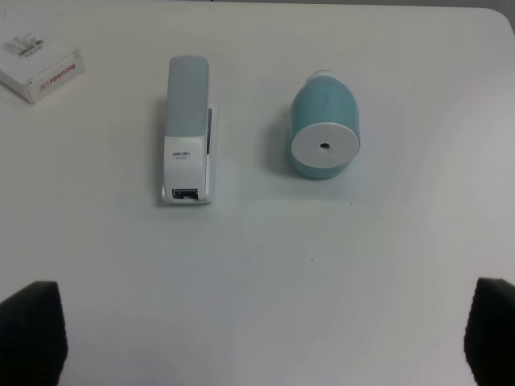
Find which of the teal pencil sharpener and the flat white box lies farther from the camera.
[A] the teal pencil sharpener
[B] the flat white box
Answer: B
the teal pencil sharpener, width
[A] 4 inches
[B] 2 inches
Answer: B
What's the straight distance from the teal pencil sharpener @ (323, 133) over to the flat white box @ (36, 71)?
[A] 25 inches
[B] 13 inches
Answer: B
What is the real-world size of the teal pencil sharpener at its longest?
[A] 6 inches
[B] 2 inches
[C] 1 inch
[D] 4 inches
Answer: D
